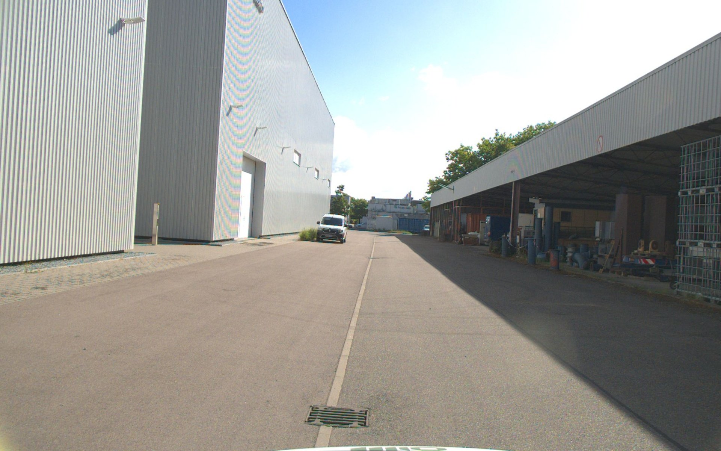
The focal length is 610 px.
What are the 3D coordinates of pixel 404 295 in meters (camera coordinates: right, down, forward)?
(0.85, 1.53, 13.31)

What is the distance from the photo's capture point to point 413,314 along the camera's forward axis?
34.5 feet

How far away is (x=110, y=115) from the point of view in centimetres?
1561

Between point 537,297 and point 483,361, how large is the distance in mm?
7033

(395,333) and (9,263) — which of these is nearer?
(395,333)

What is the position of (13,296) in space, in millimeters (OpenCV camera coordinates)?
(-5273, 1057, 9051)

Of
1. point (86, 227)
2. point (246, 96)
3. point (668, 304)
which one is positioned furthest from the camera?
point (246, 96)

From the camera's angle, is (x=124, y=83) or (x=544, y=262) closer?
(x=124, y=83)

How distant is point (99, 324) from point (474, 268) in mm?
16040

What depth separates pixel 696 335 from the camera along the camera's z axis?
9.07 m

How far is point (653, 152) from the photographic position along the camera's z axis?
28266 mm

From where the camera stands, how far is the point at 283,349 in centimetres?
730

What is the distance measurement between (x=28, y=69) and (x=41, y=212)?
2.76m

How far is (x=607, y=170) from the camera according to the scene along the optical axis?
36.3m

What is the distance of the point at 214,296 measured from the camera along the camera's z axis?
35.8ft

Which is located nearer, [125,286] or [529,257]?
[125,286]

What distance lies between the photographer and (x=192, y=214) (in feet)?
85.7

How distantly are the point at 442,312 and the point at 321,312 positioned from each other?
2174 mm

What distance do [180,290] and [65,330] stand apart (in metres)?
4.06

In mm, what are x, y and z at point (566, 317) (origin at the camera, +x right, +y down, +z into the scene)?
(3444, 1568, 10441)

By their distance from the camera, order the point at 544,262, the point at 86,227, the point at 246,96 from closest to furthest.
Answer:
the point at 86,227 < the point at 544,262 < the point at 246,96

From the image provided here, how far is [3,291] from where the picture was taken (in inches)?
368

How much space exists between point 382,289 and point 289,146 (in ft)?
108
